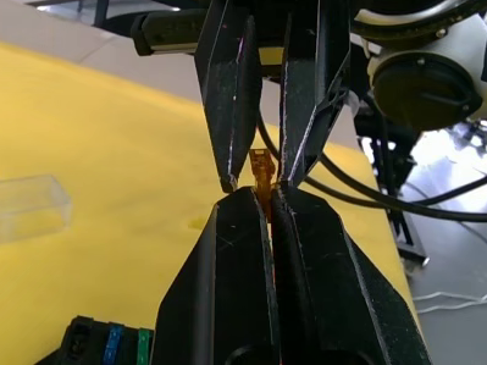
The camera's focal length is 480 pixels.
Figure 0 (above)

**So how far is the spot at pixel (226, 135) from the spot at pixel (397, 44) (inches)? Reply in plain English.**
Straight-line distance, the spot at pixel (226, 135) to the spot at pixel (397, 44): 8.4 in.

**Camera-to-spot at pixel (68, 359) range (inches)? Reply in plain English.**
In camera coordinates, the spot at pixel (68, 359) has a depth of 8.0 in.

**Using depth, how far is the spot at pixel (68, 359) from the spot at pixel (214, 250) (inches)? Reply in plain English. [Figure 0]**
A string stretched from the spot at pixel (68, 359) to the spot at pixel (214, 250) would measure 6.3 in.

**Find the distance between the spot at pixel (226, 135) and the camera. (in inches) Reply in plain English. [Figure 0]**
Relative to the camera, the spot at pixel (226, 135) sits at a depth of 4.2 in.

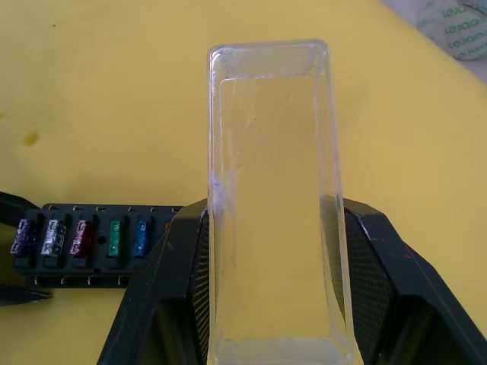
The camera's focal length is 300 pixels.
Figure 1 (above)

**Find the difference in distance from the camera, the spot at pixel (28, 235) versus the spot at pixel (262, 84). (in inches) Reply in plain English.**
The depth of the spot at pixel (28, 235) exceeds that of the spot at pixel (262, 84) by 2.6 in.

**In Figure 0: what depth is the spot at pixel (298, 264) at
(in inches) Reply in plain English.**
The z-distance from the camera to the spot at pixel (298, 264) is 2.8 in.

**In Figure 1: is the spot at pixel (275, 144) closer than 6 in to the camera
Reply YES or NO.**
YES

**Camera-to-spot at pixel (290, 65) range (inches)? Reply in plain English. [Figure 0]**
In camera coordinates, the spot at pixel (290, 65) has a depth of 4.6 in.

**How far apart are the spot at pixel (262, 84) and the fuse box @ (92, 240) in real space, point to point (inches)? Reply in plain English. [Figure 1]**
The estimated distance from the fuse box @ (92, 240) to the spot at pixel (262, 84) is 5.2 in.

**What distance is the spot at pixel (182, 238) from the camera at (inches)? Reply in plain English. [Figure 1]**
The camera is separated from the spot at pixel (182, 238) by 2.7 in.

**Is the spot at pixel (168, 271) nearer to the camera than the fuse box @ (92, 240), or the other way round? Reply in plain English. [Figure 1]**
Of the fuse box @ (92, 240) and the spot at pixel (168, 271), the shallower in depth is the spot at pixel (168, 271).

